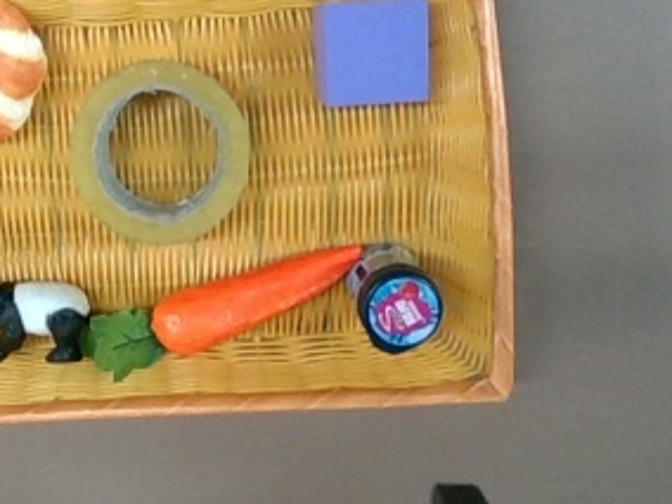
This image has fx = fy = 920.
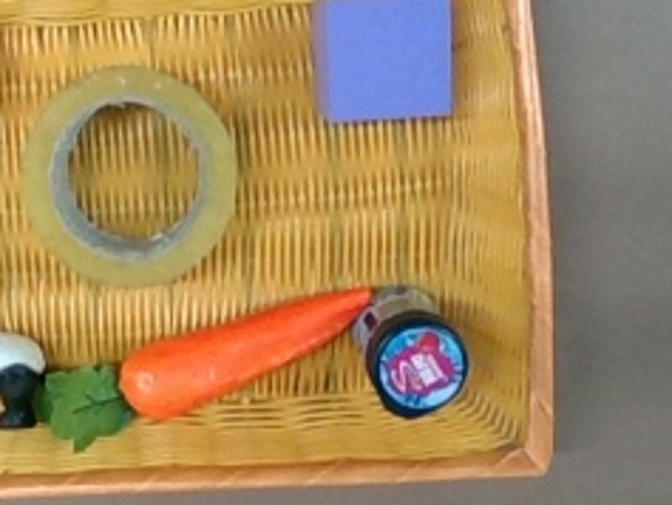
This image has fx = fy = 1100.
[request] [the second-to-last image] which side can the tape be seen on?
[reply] Left
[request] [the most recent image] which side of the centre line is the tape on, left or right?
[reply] Left
